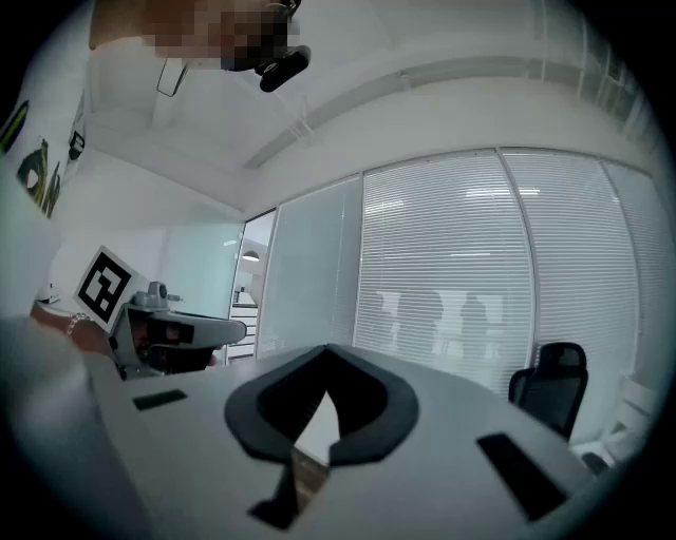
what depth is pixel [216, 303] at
1.99 metres, roughly.
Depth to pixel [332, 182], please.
Roughly 1.45 metres.
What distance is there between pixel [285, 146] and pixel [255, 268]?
About 2.08 metres, straight-line.
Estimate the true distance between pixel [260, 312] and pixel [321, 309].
Somewhere around 0.86 metres.
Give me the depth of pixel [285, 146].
The depth is 2.15 metres.
